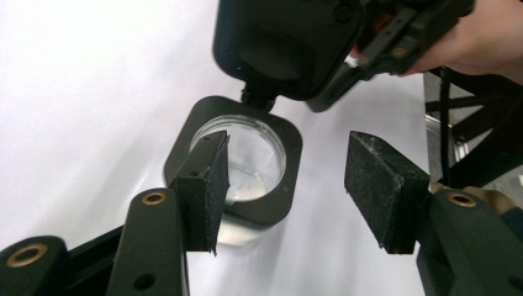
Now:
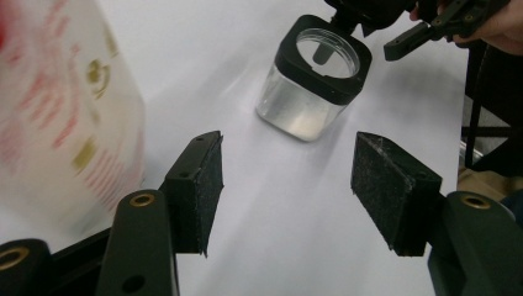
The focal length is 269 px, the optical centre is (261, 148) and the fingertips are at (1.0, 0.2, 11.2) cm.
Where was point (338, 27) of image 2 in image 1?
[252, 106]
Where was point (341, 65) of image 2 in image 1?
[266, 160]
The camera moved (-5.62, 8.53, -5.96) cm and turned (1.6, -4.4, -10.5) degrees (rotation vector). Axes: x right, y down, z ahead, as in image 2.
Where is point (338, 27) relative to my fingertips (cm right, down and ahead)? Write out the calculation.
Same point in image 1: (252, 106)
Lens distortion: small
With the camera's turn undone = (252, 106) rotated by (-1.6, 4.4, 10.5) degrees = (280, 115)
Parallax in y = 115 - 27 = 88 px
Pixels from centre = 115 - 148 = -33 px
Depth = (focal length * move down - pixels from centre * move ahead) / parallax = (269 * 8.53 - (-33) * (-5.96)) / 88 = (2294.57 - 196.68) / 88 = 2097.89 / 88 = 23.8 cm
Right of the camera = (x - centre x) * depth / focal length = (338 - 261) * 23.8 / 269 = 6.8 cm
Down from the camera = (y - centre y) * depth / focal length = (27 - 148) * 23.8 / 269 = -10.7 cm
From the fingertips = (right, down, depth) - fingertips = (6.8, -10.7, 23.8) - (1.0, 0.2, 11.2) = (5.8, -10.9, 12.6) cm
Between the fingers? no
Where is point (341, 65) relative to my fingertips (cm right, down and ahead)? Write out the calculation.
Same point in image 1: (266, 160)
Lens distortion: small
With the camera's turn undone = (266, 160) rotated by (-1.6, 4.4, 10.5) degrees = (284, 170)
Parallax in y = 170 - 65 = 105 px
Pixels from centre = 170 - 148 = 22 px
Depth = (focal length * move down - pixels from centre * move ahead) / parallax = (269 * 8.53 - 22 * (-5.96)) / 105 = (2294.57 - (-131.12)) / 105 = 2425.69 / 105 = 23.1 cm
Right of the camera = (x - centre x) * depth / focal length = (341 - 261) * 23.1 / 269 = 6.9 cm
Down from the camera = (y - centre y) * depth / focal length = (65 - 148) * 23.1 / 269 = -7.1 cm
From the fingertips = (right, down, depth) - fingertips = (6.9, -7.1, 23.1) - (1.0, 0.2, 11.2) = (5.9, -7.3, 11.9) cm
Between the fingers? no
